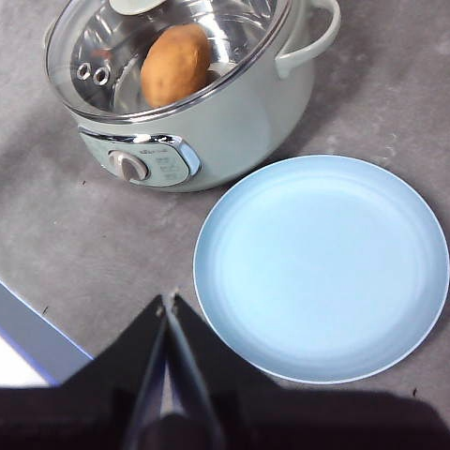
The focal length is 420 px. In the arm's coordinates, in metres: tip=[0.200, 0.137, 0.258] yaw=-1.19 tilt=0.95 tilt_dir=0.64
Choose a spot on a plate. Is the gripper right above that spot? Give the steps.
Plate: at (322, 267)
Where the gripper would land: (267, 410)
Gap right in the image ≈ 0.060 m
Gap up in the image ≈ 0.110 m
Image right, in the arm's axes = (cos(yaw), sin(yaw)) = (cos(-1.19), sin(-1.19)) = (0.372, -0.928)
Image up, in the arm's axes = (-sin(yaw), cos(yaw)) = (0.928, 0.372)
Move = gap right · image right + gap up · image up = 0.060 · (0.372, -0.928) + 0.110 · (0.928, 0.372) = (0.124, -0.015) m
Target = tip + move = (0.200, 0.137) + (0.124, -0.015) = (0.324, 0.122) m
Distance to move = √(0.124² + (-0.015)²) = 0.125 m
Lined up (within 0.02 m)? 0.125 ≥ 0.02, so no
